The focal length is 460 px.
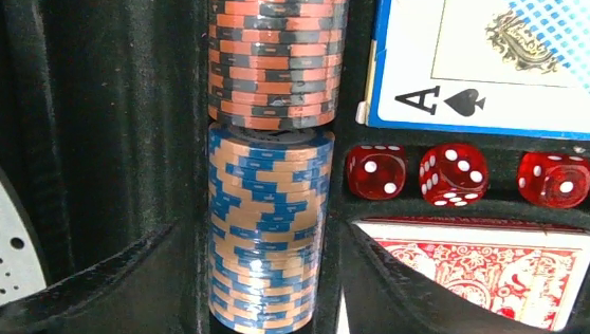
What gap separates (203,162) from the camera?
0.151m

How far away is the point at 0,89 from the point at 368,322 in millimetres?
115

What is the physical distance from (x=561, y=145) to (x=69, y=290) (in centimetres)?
15.6

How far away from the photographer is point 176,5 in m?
0.146

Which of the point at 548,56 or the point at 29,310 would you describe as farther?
the point at 548,56

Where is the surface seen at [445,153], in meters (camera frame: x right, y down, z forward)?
(0.051, -0.004, 0.155)

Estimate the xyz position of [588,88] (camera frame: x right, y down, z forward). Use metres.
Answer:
(0.090, -0.024, 0.142)

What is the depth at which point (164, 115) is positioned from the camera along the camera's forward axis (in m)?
0.160

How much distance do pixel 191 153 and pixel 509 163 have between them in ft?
0.370

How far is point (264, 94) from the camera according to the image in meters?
0.123

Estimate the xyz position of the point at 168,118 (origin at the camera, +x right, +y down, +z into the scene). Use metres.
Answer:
(-0.045, -0.017, 0.160)

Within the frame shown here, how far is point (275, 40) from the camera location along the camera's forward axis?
118 mm

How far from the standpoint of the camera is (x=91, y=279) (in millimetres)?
91

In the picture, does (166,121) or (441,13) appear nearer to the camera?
(441,13)

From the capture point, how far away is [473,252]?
166 mm

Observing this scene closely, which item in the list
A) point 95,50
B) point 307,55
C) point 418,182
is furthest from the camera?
point 418,182

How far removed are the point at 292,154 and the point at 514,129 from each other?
7.3 cm

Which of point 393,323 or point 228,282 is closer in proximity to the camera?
point 393,323

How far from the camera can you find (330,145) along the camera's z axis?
0.140m

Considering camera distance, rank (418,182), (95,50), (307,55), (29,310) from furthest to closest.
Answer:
(418,182)
(95,50)
(307,55)
(29,310)

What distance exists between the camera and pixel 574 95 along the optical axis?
143 mm

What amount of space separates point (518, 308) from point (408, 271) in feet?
0.333

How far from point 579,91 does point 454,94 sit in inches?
1.54
